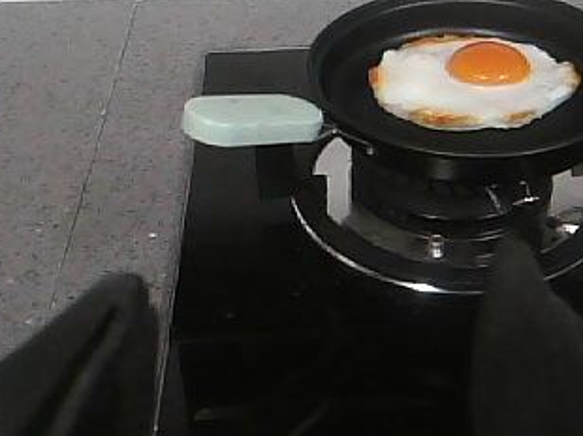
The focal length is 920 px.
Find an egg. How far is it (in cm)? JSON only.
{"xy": [459, 83], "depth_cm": 47.3}
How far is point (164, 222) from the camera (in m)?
0.508
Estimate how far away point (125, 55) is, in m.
0.665
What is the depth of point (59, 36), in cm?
69.2
